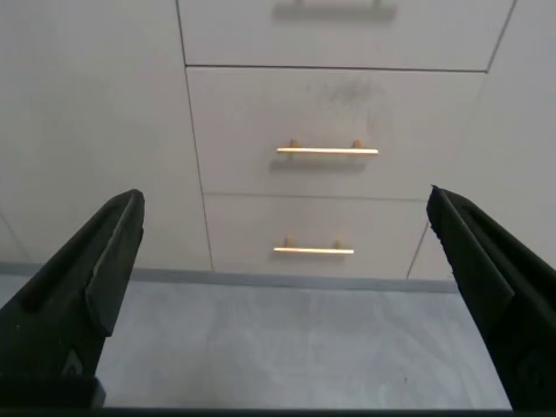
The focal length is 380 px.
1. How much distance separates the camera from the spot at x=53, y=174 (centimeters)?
The spot at x=53, y=174 sits about 67.4 cm away.
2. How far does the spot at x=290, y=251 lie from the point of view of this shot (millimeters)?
I'd say 837 mm.
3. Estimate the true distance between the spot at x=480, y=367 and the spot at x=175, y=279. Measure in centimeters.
approx 67.6 cm
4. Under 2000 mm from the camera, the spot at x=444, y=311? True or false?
True
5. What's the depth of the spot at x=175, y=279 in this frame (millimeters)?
Its depth is about 886 mm.
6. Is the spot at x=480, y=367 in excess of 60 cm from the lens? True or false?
True
